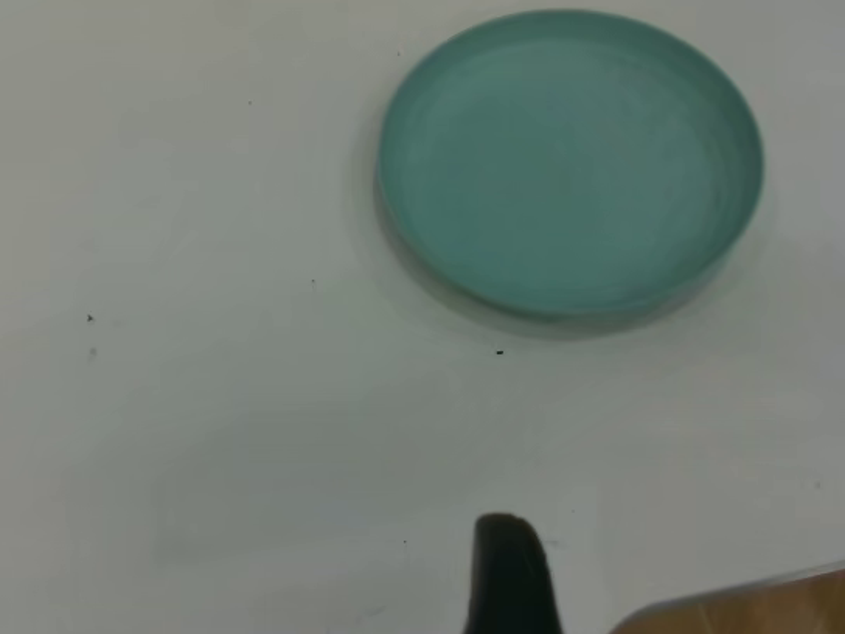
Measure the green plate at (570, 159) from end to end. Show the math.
Actual span: about 19.9 cm
Endpoints: (379, 163), (761, 163)
Apparent span = 761 - 379 = 382 px
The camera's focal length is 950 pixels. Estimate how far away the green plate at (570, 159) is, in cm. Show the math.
Distance from the camera = focal length * actual span / apparent span = 950 * 19.9 / 382 = 49.5 cm
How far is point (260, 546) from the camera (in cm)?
43.3
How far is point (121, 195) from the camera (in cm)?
52.4
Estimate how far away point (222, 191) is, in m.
0.52
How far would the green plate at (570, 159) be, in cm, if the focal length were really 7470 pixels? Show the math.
Distance from the camera = focal length * actual span / apparent span = 7470 * 19.9 / 382 = 389.1 cm
